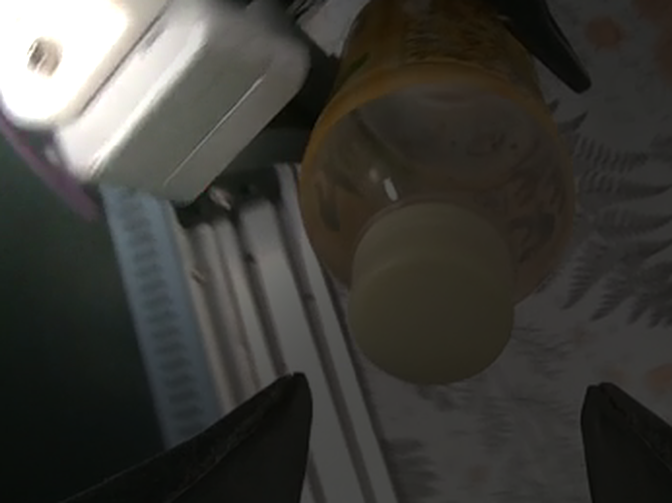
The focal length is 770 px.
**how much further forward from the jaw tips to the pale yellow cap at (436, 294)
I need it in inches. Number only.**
0.3

